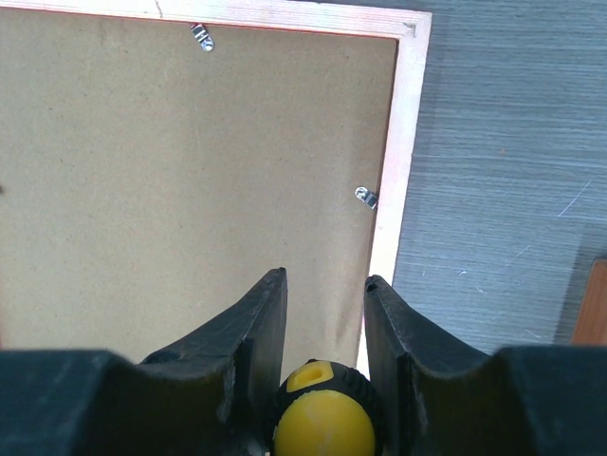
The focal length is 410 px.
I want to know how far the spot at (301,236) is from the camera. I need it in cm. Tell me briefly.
The camera is separated from the spot at (301,236) by 27.9 centimeters.
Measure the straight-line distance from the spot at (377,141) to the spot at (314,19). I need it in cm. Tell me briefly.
Between the spot at (377,141) and the spot at (314,19), the distance is 7.8 centimeters.
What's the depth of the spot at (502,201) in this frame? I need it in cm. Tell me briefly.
Measured from the camera, the spot at (502,201) is 25.1 centimeters away.
